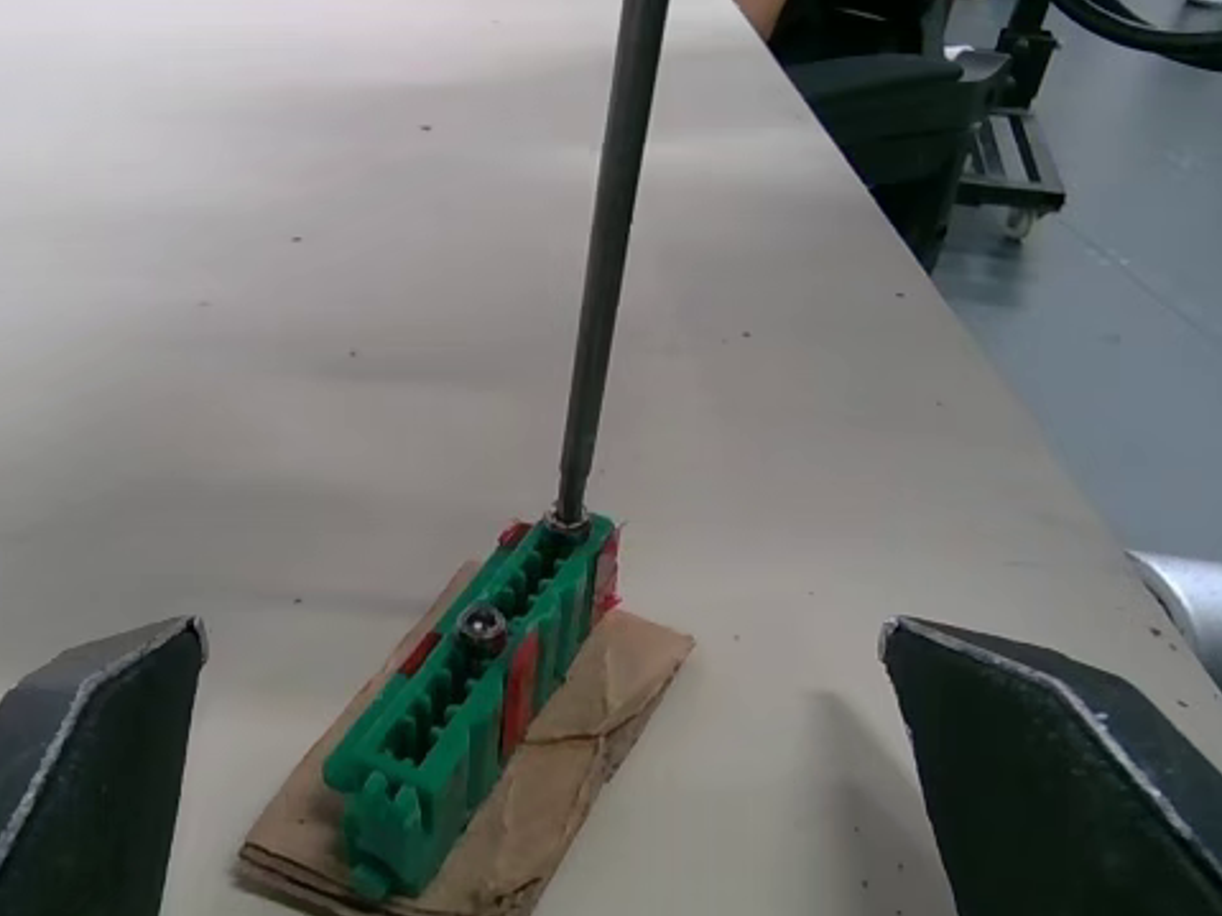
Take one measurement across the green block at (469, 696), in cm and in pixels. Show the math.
Real span ≈ 1.4 cm
Opposite edges: (411, 658), (522, 731)
Span in pixels = √((522 − 411)² + (731 − 658)²) = 133 px
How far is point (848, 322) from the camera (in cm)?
17.6
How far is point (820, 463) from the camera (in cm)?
14.6
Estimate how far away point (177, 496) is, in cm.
13.9
